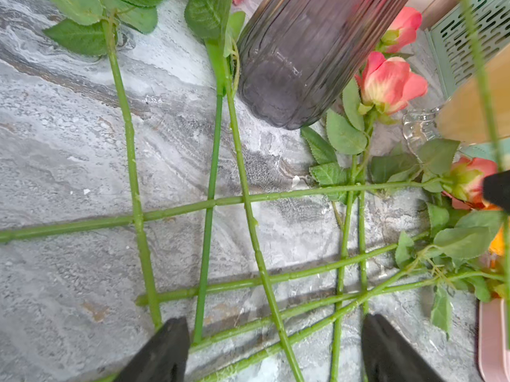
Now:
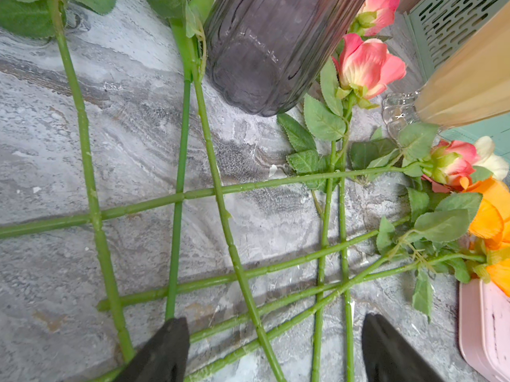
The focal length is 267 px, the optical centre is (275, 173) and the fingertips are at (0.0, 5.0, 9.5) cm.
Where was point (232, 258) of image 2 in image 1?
[257, 263]
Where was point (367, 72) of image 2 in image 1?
[390, 89]
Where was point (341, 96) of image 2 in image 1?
[362, 112]
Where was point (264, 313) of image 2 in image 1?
[285, 318]
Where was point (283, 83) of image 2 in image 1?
[308, 99]
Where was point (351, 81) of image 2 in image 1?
[373, 97]
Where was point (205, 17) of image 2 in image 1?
[237, 37]
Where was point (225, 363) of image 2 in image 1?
[248, 363]
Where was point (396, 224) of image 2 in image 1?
[415, 239]
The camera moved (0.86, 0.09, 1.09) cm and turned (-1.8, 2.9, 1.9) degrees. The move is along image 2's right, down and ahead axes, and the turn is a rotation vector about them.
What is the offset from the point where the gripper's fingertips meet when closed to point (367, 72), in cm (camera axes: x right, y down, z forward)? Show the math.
In image 1: (390, 89)
Lens distortion: small
Corrected for the turn = (390, 89) rotated by (1.8, -2.9, -1.9) degrees = (372, 78)
Disparity in y = 78 − 72 = 6 px, too small to triangulate
Depth by eye ≈ 27.1 cm
Right of the camera ≈ 9.4 cm
Down from the camera ≈ -9.7 cm
From the fingertips = (right, down, depth) − fingertips = (9.4, -9.7, 27.1) − (0.0, 5.0, 9.5) = (9.4, -14.7, 17.6) cm
Between the fingers? no
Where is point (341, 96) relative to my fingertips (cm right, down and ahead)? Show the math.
In image 1: (362, 112)
Lens distortion: small
Corrected for the turn = (362, 112) rotated by (1.8, -2.9, -1.9) degrees = (346, 101)
Disparity in x = 346 − 341 = 5 px, too small to triangulate
Depth by eye ≈ 27.5 cm
Right of the camera ≈ 6.8 cm
Down from the camera ≈ -7.5 cm
From the fingertips = (right, down, depth) − fingertips = (6.8, -7.5, 27.5) − (0.0, 5.0, 9.5) = (6.8, -12.5, 18.0) cm
Between the fingers? no
